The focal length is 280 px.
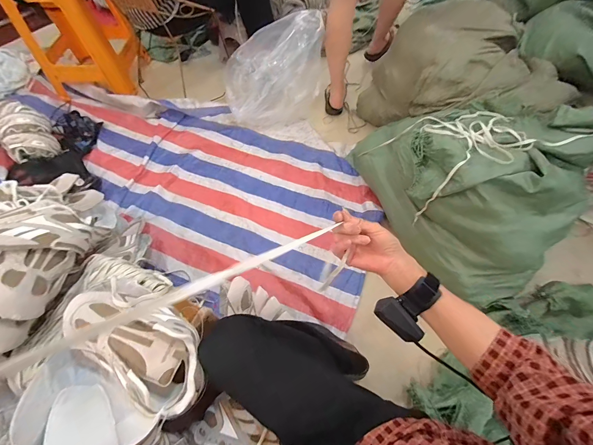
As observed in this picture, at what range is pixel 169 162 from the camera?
3.739 ft

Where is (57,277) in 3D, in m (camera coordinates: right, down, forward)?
(-0.437, 0.101, 0.506)

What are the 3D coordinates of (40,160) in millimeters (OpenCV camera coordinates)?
(-969, -237, 1047)

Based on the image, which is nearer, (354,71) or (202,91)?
(202,91)

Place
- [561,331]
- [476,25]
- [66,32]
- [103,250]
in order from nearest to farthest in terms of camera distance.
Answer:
[103,250] < [561,331] < [476,25] < [66,32]

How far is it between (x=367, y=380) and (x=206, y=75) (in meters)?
1.37

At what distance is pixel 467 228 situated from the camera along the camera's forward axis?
75.6 cm

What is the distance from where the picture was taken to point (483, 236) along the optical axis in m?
0.74

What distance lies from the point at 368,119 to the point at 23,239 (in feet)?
3.97

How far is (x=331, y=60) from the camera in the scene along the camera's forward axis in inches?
46.57

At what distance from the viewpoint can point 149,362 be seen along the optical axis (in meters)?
0.42

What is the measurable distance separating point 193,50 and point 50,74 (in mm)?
685

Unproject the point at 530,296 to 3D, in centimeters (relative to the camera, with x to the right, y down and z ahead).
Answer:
(73.3, 23.2, 89.5)

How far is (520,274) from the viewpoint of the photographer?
0.81 meters

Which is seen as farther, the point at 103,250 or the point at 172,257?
the point at 172,257

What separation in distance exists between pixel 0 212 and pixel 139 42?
1289mm

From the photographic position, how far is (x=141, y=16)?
1.07m

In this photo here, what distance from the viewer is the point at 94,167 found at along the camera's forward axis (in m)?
1.12

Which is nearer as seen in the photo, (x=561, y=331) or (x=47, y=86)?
(x=561, y=331)

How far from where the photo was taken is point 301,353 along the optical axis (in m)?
0.48

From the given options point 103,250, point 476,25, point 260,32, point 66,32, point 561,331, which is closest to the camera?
point 103,250

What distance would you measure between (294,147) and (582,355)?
1059 mm

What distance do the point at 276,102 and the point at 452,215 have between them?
800mm
